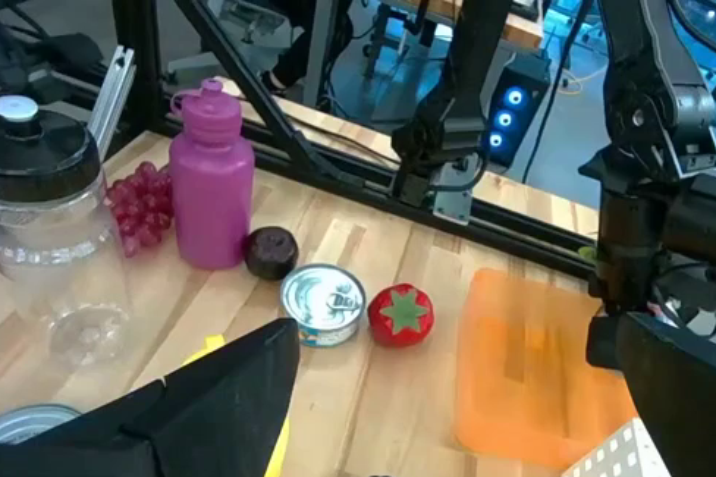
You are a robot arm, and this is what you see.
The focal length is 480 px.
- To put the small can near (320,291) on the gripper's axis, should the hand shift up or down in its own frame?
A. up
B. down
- B.
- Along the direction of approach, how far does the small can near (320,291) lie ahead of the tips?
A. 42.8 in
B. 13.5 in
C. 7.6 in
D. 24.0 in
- B.
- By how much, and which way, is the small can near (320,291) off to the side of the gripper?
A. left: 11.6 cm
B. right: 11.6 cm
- A.
